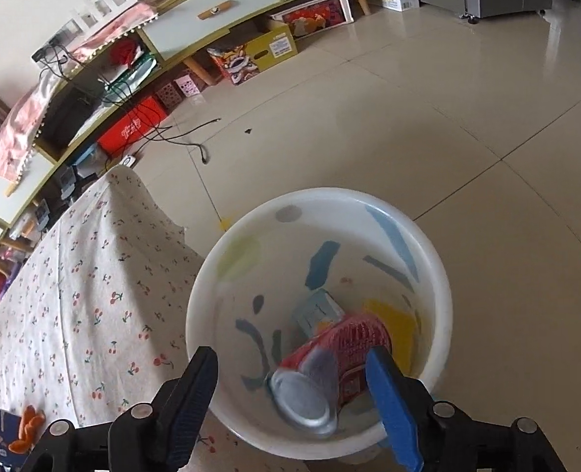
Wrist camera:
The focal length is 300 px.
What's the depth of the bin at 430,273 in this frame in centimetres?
16.9 cm.
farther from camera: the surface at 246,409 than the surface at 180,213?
no
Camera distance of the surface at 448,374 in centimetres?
Roughly 38.1 cm.
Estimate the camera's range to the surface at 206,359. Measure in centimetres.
9.7 cm from the camera.
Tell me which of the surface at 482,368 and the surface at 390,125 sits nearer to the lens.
It looks like the surface at 482,368 is nearer.
